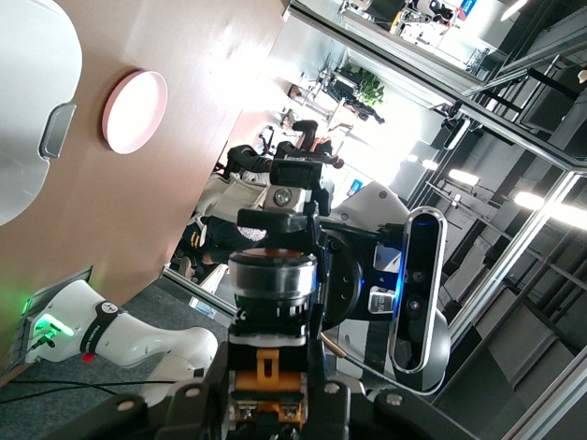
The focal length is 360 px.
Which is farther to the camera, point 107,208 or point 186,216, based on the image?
point 186,216

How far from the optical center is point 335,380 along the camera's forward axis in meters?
0.12

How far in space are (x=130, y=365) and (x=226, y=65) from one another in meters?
0.88

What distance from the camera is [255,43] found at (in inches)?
48.31

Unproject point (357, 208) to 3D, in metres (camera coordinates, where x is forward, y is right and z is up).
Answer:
(0.293, 0.052, 0.009)

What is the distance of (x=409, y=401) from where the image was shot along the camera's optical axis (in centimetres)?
10.7

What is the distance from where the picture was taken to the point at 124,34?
63.9 cm

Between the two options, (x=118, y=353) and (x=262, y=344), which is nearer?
(x=262, y=344)

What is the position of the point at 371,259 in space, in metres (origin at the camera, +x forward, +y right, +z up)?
(0.275, 0.059, -0.030)

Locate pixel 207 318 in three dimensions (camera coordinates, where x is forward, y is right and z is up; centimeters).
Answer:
(161.9, -38.3, -44.0)

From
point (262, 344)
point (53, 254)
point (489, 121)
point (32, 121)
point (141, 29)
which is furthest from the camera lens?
point (489, 121)

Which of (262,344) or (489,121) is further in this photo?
(489,121)

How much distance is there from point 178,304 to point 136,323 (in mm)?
721

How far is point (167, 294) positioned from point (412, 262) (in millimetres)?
1519

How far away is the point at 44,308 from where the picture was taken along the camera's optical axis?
845 millimetres

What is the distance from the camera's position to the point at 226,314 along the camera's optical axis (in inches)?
63.70

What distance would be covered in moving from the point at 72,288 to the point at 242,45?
85.0cm

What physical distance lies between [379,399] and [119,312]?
0.92 meters

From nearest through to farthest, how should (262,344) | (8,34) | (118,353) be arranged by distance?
(262,344) → (8,34) → (118,353)

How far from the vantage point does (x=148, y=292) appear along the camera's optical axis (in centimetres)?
152.9

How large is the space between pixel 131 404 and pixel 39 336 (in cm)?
93.1

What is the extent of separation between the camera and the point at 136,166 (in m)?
0.92

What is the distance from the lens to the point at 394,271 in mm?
266
